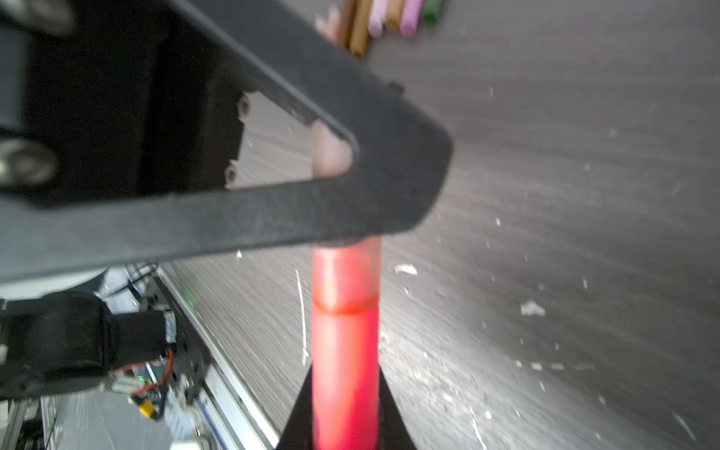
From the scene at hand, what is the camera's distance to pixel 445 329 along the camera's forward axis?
6.50 inches

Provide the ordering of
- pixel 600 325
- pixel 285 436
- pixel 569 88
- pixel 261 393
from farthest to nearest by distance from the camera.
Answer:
pixel 261 393, pixel 569 88, pixel 600 325, pixel 285 436

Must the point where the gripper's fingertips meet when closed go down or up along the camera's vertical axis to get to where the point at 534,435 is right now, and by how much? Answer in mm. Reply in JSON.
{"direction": "down", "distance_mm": 54}

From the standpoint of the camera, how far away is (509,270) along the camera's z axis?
151 mm

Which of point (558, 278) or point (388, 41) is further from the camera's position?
point (388, 41)

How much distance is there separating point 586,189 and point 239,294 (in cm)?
30.8

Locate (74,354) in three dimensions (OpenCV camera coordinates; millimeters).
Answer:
(-261, 115, 242)

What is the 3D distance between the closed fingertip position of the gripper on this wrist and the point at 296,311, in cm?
15.2

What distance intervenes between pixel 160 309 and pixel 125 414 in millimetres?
188

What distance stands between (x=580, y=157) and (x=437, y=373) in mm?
147

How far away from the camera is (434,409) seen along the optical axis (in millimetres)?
162

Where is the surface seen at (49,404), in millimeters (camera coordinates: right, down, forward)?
(-746, 418, 631)

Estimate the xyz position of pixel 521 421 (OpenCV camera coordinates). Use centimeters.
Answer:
(9.7, 10.0, 13.9)

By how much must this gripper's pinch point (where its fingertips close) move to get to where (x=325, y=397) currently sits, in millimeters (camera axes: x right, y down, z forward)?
(-4, -13, -36)

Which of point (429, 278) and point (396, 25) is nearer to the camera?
point (429, 278)

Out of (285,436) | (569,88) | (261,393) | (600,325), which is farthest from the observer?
(261,393)

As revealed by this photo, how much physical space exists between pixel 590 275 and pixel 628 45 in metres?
0.118

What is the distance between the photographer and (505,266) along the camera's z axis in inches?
6.00

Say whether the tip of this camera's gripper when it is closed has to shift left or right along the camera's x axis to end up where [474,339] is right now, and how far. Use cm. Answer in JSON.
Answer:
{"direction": "right", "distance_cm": 8.1}

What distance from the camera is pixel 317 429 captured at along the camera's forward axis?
0.196 feet

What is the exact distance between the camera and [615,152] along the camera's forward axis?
0.133m

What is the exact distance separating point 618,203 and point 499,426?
0.426 feet

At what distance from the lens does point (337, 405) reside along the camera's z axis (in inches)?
2.28

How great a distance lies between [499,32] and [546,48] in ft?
0.108

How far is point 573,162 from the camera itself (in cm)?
14.2

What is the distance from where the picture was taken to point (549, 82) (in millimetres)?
153

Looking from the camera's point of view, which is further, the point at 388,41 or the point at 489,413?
the point at 388,41
